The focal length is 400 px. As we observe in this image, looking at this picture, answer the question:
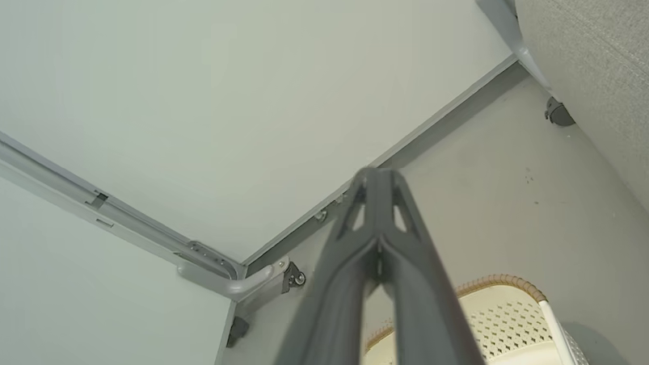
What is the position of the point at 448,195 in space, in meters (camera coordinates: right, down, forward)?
(0.254, 0.029, 0.803)

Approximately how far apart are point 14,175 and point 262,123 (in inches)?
20.57

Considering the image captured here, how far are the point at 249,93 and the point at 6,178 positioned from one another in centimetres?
52.8

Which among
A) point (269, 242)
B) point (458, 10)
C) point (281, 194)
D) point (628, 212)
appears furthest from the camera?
point (269, 242)

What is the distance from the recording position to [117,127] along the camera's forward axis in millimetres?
928

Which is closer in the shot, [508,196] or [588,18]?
[588,18]

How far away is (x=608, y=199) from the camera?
0.537 meters

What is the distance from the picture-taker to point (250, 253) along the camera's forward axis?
1188mm

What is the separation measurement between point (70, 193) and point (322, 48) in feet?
2.290

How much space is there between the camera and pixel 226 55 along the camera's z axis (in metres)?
0.806

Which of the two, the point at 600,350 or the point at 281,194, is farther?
the point at 281,194

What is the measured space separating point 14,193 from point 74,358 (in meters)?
0.357

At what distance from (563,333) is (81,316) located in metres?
0.858

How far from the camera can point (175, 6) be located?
0.747m

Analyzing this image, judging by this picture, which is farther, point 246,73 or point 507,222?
point 246,73

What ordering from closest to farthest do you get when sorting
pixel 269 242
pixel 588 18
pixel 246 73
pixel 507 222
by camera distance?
pixel 588 18, pixel 507 222, pixel 246 73, pixel 269 242

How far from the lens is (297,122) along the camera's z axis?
0.899 metres

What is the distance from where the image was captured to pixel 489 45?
759 mm

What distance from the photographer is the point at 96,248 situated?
931mm

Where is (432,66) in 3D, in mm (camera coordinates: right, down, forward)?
(225, -241, 796)

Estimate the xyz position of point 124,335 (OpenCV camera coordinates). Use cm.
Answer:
(-40.9, 31.3, 88.0)

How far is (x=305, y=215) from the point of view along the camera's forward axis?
3.557 feet

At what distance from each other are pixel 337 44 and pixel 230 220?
0.567 metres
